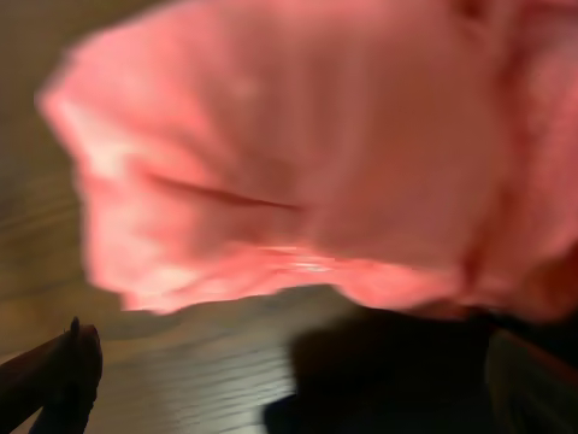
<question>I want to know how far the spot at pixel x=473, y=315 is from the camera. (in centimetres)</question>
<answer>16.0 cm.</answer>
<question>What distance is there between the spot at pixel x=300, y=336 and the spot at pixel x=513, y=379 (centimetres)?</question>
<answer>10.6 cm.</answer>
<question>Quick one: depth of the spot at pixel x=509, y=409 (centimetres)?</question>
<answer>8.4 cm.</answer>
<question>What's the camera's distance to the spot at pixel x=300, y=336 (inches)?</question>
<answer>6.9 in.</answer>
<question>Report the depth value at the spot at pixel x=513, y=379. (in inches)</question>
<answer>3.2 in.</answer>
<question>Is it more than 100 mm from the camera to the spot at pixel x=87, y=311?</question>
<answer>Yes.</answer>
